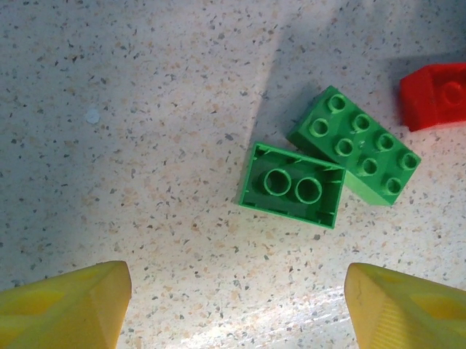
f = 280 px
Suppose a fan blew on the studs-up green brick at (357, 145) from the side that faces the centre of the picture. Which way would it get pushed, right or left?
right
If x were measured rightward from the left edge, which of the studs-up green brick at (357, 145) and the image centre would have the higher x, the object or the centre?
the object
